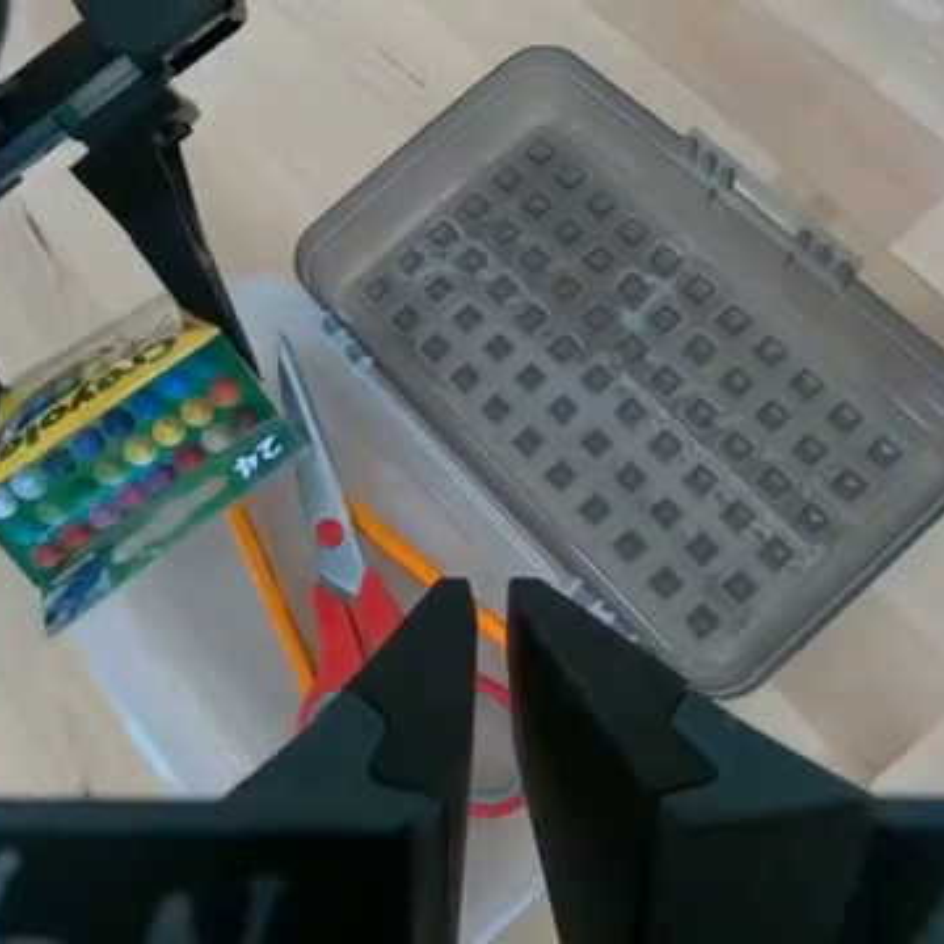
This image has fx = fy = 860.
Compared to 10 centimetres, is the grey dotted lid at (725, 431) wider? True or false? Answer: true
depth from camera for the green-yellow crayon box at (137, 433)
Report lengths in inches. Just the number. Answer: 8.0
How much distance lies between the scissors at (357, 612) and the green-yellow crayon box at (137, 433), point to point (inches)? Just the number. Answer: 5.1
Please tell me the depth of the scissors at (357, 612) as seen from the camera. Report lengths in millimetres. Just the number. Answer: 309
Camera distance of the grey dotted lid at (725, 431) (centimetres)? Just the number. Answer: 30.7
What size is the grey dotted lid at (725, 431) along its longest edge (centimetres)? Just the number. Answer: 23.6
